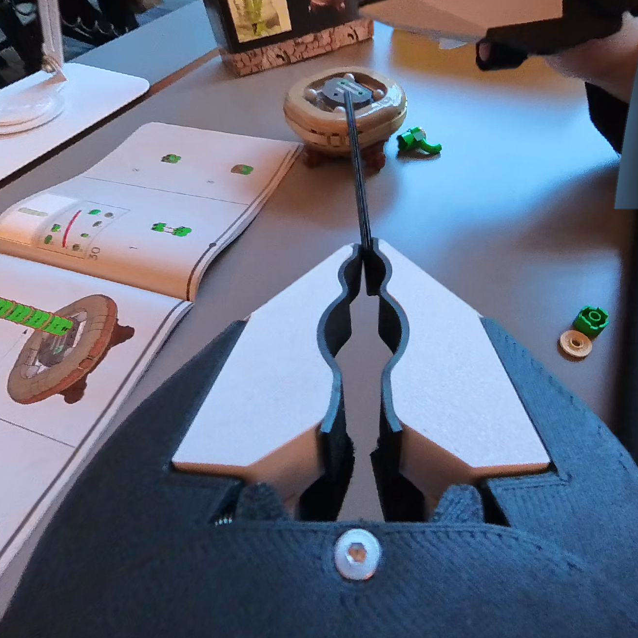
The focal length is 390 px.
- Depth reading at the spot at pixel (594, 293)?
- approximately 23 cm
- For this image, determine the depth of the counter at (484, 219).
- approximately 28 cm
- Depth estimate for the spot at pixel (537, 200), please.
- approximately 28 cm
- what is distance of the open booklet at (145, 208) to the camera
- approximately 32 cm
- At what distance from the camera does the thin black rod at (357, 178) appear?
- approximately 16 cm
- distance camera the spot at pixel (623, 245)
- approximately 25 cm
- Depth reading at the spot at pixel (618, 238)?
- approximately 25 cm
